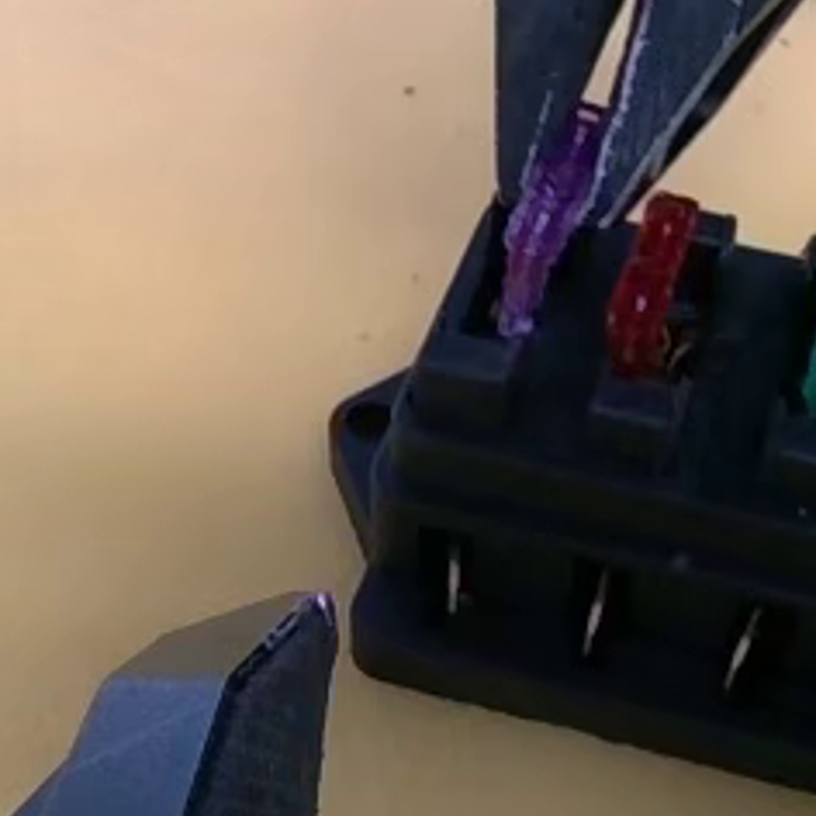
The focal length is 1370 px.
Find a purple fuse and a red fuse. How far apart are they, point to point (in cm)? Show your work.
Purple fuse: at (558, 184), depth ≈ 11.5 cm
Red fuse: at (644, 292), depth ≈ 11.7 cm
Offset in the image plane ≈ 1.2 cm
Depth offset = 11.7 − 11.5 = 0.2 cm
Straight-line distance = √(offset in the image plane² + depth offset²) = √(1.2² + 0.2²) = 1.2 cm
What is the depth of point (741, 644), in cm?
12.6
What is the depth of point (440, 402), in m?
0.119
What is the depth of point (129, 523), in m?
0.145
